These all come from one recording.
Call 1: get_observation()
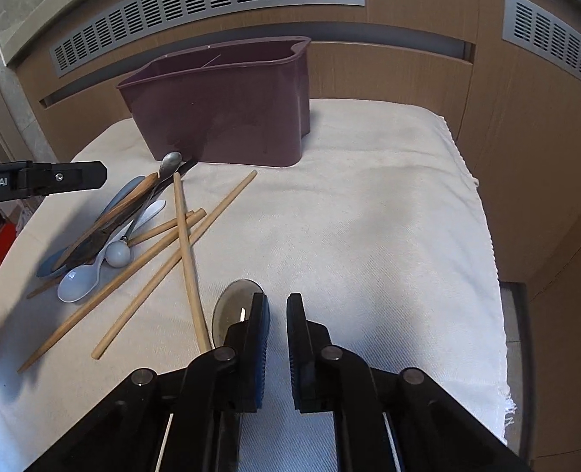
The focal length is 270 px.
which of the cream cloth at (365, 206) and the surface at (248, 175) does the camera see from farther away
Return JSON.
{"answer": "surface at (248, 175)"}
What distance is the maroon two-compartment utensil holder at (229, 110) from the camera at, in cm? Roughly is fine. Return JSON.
{"answer_cm": 20}
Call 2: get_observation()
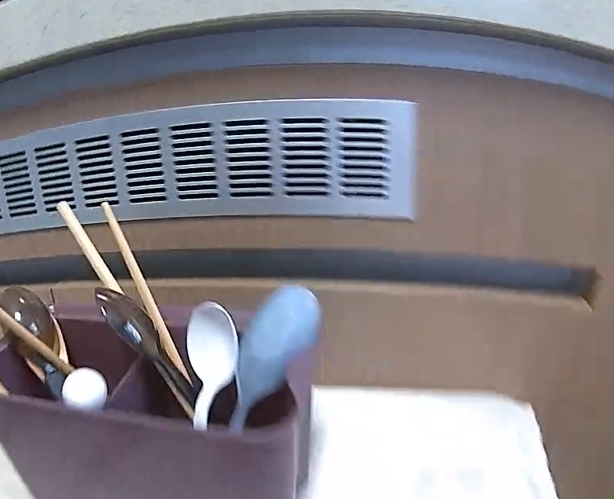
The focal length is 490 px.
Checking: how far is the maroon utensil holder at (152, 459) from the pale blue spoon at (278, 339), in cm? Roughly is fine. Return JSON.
{"answer_cm": 8}
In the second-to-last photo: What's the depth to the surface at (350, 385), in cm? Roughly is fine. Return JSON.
{"answer_cm": 7}
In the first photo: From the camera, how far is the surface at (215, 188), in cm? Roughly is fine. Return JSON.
{"answer_cm": 23}
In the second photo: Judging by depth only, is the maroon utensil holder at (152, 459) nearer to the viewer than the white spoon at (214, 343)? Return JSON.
{"answer": true}
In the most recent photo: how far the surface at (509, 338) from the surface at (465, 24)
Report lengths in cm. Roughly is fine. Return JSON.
{"answer_cm": 23}
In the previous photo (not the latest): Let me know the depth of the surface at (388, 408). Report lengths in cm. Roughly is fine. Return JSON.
{"answer_cm": 7}
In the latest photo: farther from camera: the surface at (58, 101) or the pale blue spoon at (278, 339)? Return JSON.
{"answer": "surface at (58, 101)"}
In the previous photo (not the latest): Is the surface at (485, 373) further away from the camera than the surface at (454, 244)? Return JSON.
{"answer": false}
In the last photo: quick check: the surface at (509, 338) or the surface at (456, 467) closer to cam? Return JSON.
{"answer": "surface at (456, 467)"}
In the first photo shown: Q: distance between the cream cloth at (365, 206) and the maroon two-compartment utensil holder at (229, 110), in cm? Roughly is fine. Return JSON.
{"answer_cm": 14}
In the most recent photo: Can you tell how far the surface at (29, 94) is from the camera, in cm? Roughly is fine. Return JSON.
{"answer_cm": 32}
